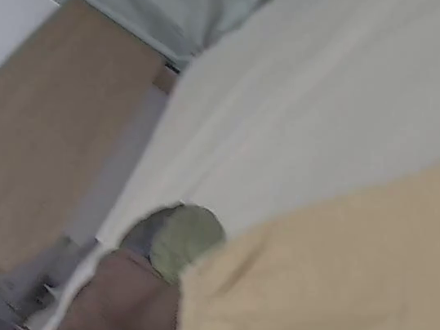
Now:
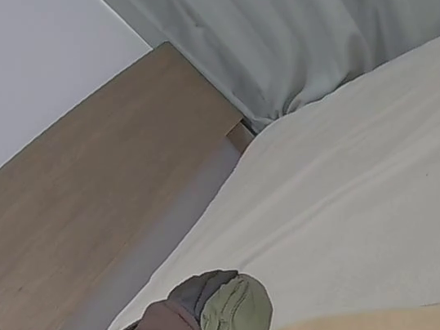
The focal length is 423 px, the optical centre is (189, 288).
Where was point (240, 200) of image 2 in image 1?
[175, 138]
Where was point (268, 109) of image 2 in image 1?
[189, 45]
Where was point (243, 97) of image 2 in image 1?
[161, 37]
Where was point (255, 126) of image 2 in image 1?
[179, 65]
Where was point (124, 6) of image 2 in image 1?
out of view
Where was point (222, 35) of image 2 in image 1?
out of view
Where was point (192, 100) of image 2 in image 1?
[109, 49]
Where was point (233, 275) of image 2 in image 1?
[178, 207]
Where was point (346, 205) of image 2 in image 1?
[282, 113]
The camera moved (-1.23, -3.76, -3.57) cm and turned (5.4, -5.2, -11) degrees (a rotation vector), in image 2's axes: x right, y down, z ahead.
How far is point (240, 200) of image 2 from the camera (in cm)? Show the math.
Match in image 1: (175, 138)
Lens distortion: too large to triangulate
Depth by eye ≈ 104.7 cm
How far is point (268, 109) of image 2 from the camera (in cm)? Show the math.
Match in image 1: (189, 45)
Lens distortion: too large to triangulate
Depth by eye ≈ 140.1 cm
